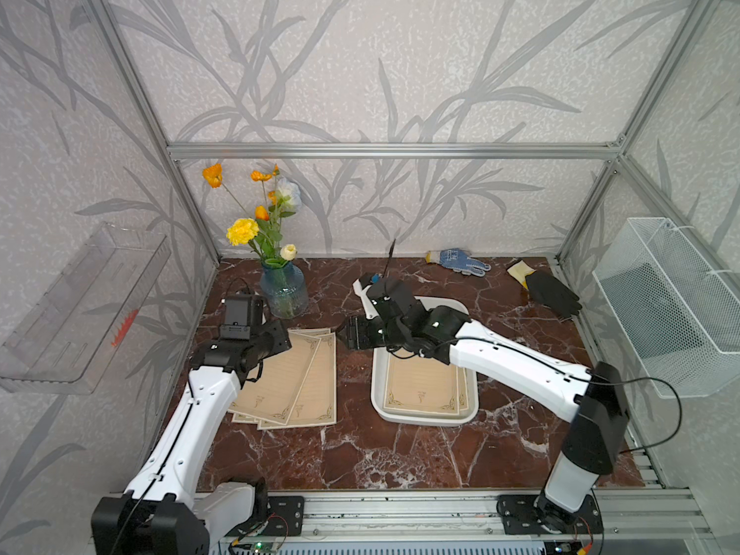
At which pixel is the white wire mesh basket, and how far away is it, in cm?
(710, 346), 59.8 cm
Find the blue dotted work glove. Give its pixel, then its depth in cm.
(452, 258), 120.3 cm
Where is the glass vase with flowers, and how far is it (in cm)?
(285, 292), 100.0 cm
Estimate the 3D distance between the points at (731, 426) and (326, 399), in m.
0.830
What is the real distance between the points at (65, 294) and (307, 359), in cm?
53.3
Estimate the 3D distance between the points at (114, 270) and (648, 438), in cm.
130.2
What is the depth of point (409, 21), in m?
0.763
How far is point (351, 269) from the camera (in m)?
1.204
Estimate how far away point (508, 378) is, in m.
0.509
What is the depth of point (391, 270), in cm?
119.7
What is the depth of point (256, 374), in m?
0.696
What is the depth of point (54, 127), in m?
0.652
